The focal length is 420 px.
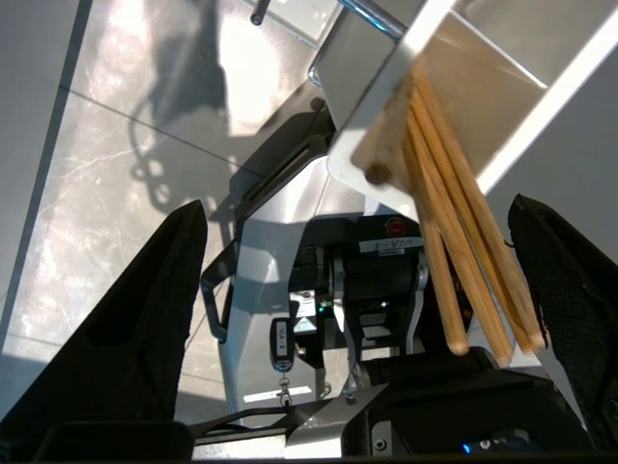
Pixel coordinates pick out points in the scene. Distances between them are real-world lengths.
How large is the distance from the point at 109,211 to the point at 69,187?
8.1cm

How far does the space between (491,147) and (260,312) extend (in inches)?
21.53

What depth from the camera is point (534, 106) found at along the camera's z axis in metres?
0.181

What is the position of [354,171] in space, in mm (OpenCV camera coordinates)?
(21, -28, 193)

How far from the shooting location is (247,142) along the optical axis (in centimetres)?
81.2

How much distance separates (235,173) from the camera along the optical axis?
2.775ft

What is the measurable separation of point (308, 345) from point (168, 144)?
1.516 feet

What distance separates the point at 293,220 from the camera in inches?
23.67

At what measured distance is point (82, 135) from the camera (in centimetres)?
77.0

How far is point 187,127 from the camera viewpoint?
0.785 metres

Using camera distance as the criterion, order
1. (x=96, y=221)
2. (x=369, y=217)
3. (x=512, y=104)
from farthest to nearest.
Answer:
(x=96, y=221), (x=369, y=217), (x=512, y=104)

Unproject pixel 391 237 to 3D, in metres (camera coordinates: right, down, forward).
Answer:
(0.127, 0.008, 0.644)

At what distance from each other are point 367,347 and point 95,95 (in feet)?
2.138

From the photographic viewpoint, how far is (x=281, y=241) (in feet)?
2.028

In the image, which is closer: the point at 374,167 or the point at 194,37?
the point at 374,167

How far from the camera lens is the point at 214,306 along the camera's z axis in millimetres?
718

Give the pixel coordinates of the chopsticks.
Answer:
(452, 245)

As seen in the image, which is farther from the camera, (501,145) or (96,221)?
(96,221)
